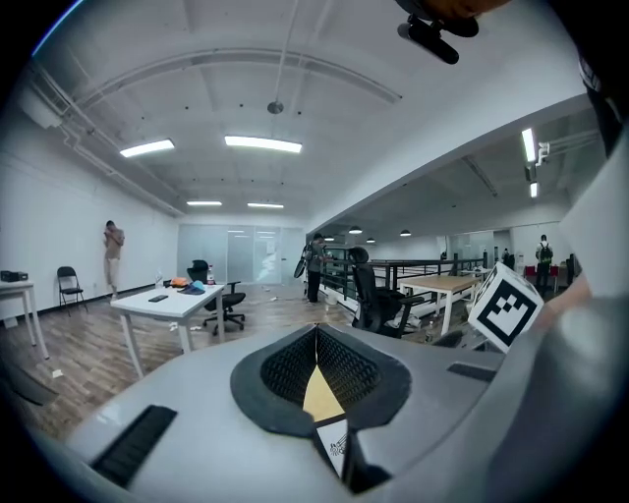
Compare the surface at (311, 292) with the surface at (356, 132): which one is closer to the camera?
Answer: Of the surface at (311, 292) and the surface at (356, 132), the camera is closer to the surface at (356, 132).
how much farther is the surface at (426, 184) compared to the surface at (345, 144)
Answer: The distance from the camera to the surface at (426, 184) exceeds that to the surface at (345, 144) by 1.00 m.
distance camera the surface at (334, 139)
Answer: The z-distance from the camera to the surface at (334, 139) is 2.82 m.
